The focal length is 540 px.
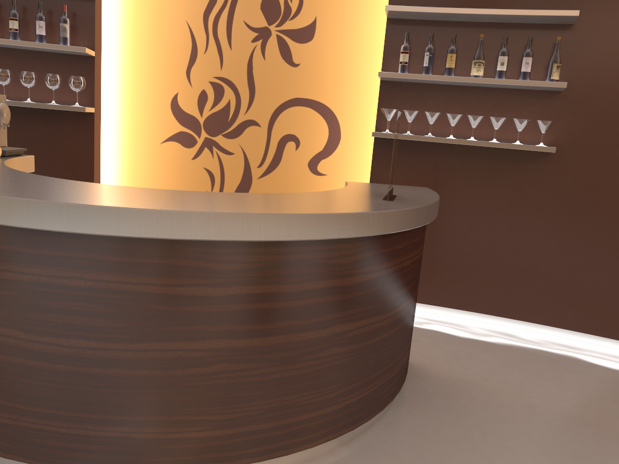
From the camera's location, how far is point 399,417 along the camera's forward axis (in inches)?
107

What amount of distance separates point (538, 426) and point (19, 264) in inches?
99.1

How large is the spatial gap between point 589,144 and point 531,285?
1087 mm

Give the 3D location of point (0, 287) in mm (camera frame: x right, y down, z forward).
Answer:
(-1090, 197, 1890)

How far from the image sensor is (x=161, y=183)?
5.07 metres

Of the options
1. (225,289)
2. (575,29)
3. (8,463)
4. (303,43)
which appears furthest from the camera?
(303,43)

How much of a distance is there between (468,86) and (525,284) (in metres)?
1.53

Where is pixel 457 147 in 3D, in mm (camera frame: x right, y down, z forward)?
(1106, -631, 4010)

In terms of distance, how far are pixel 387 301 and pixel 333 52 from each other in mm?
3018

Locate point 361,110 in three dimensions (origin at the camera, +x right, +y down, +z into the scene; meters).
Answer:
(0.47, -1.10, 4.84)

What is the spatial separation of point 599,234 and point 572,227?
0.18 meters

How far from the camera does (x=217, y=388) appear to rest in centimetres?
199

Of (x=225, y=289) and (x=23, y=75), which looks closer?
(x=225, y=289)

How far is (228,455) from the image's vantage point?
207 cm

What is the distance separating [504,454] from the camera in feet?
8.13

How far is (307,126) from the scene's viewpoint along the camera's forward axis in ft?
16.0

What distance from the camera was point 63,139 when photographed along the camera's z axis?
4204 millimetres

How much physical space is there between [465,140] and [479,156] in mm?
297

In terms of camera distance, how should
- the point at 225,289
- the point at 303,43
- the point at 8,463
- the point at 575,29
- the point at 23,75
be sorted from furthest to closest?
1. the point at 303,43
2. the point at 23,75
3. the point at 575,29
4. the point at 8,463
5. the point at 225,289

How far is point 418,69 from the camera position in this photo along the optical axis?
3.98m

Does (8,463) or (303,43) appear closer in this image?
(8,463)

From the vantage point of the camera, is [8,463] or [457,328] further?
[457,328]

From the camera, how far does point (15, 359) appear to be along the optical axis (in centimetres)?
193
